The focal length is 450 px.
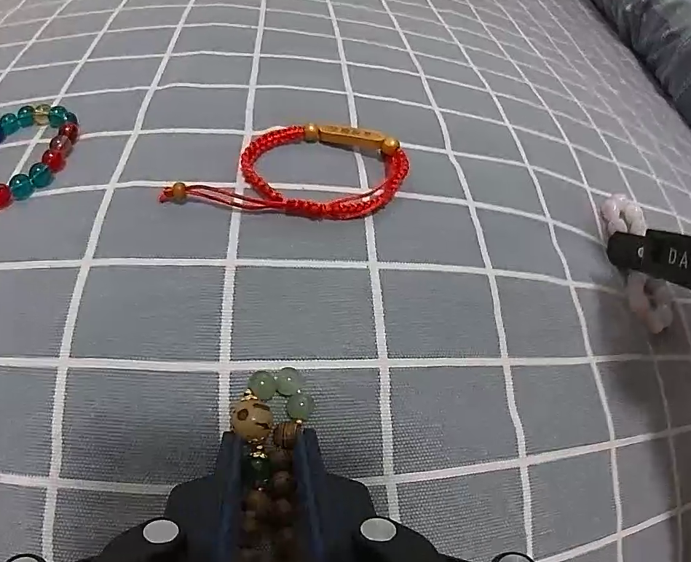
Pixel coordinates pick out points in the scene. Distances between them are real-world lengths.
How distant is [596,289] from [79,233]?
22.2 centimetres

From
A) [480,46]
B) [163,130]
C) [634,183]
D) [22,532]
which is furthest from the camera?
[480,46]

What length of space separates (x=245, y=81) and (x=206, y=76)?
0.020m

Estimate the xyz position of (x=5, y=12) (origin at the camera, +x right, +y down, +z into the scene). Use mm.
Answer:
(-247, -228, 230)

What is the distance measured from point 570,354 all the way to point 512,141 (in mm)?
130

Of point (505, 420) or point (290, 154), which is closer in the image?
point (505, 420)

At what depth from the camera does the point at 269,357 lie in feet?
0.433

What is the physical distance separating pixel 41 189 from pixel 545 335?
20.8 cm

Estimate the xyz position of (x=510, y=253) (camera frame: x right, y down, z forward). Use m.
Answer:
(0.071, -0.013, 0.184)

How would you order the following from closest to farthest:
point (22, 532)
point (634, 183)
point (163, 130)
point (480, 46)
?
point (22, 532) → point (163, 130) → point (634, 183) → point (480, 46)

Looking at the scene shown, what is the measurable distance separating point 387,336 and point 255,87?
0.470 ft

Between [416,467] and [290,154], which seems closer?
[416,467]

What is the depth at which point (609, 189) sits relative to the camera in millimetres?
247

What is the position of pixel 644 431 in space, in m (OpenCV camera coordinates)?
(0.136, 0.059, 0.159)

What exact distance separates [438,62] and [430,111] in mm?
73

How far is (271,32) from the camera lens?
24.9cm

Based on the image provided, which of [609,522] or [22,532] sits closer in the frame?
[22,532]

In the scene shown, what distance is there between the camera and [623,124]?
1.063 ft

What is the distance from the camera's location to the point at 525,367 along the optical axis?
0.156 meters

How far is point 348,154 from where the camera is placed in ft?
0.626

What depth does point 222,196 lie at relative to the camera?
161 millimetres

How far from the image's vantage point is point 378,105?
222mm

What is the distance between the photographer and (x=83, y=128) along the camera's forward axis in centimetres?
17.0
